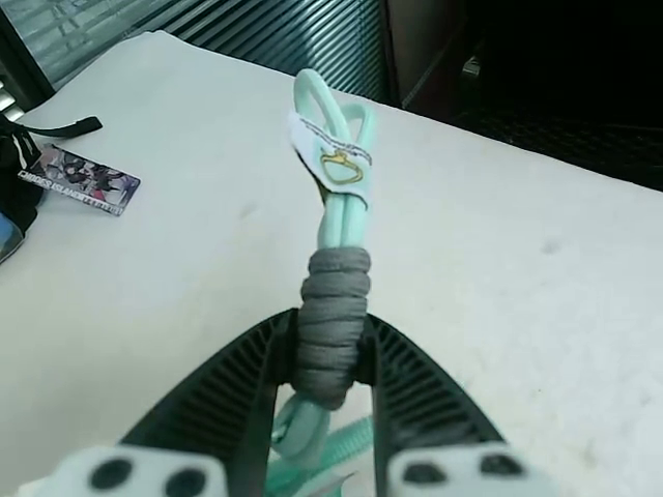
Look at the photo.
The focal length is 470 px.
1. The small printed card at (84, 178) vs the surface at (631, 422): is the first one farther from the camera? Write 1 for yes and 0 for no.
1
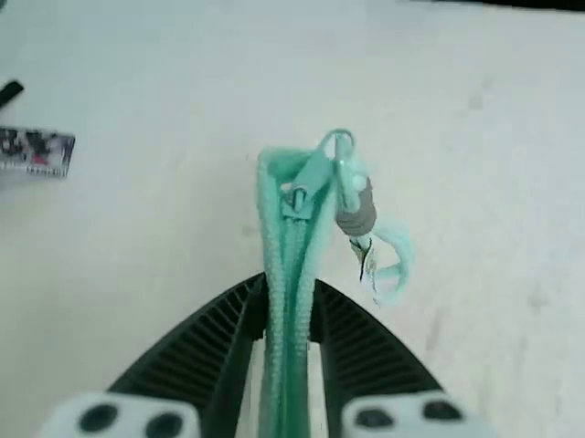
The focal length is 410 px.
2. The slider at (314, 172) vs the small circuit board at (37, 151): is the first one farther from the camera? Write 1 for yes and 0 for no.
0
